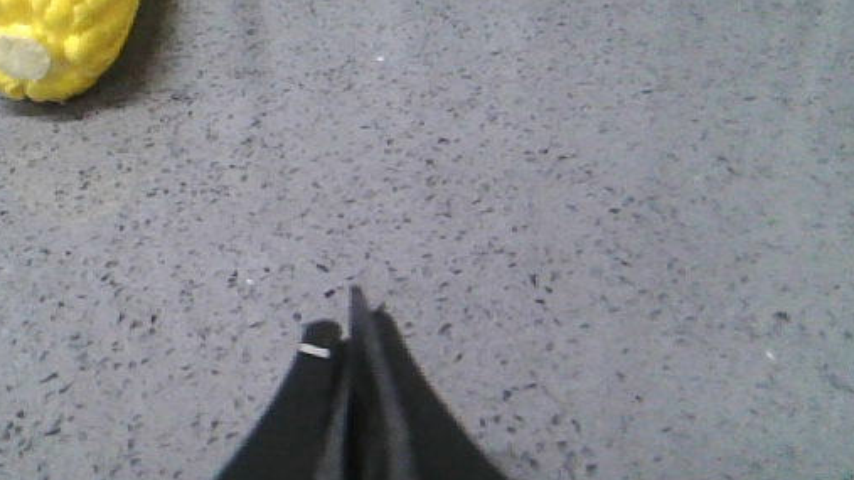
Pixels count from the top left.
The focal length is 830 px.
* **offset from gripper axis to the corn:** left 89 mm, up 27 mm
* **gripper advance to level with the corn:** 141 mm
